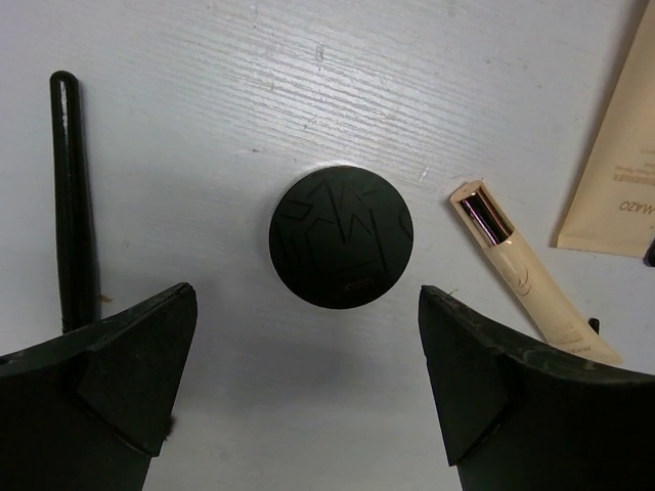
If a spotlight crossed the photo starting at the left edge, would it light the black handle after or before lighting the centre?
Before.
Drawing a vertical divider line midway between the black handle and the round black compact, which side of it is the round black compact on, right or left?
Right.
